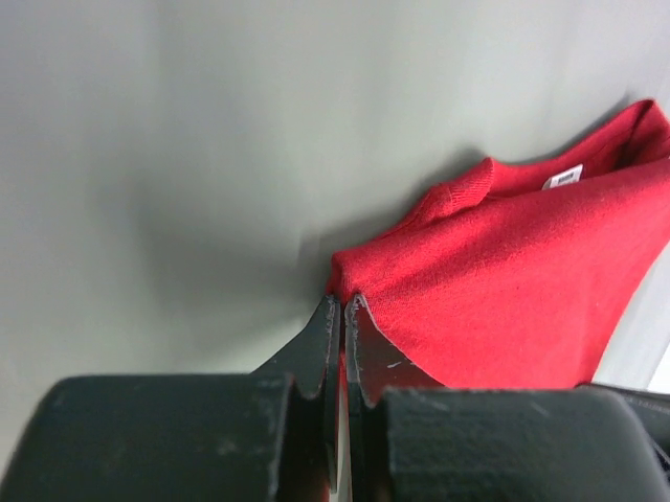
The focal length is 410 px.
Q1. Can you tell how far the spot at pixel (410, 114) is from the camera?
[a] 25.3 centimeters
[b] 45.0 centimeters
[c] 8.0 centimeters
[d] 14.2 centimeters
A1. [d] 14.2 centimeters

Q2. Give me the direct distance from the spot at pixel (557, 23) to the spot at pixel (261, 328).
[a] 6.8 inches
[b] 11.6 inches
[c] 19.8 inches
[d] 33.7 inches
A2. [a] 6.8 inches

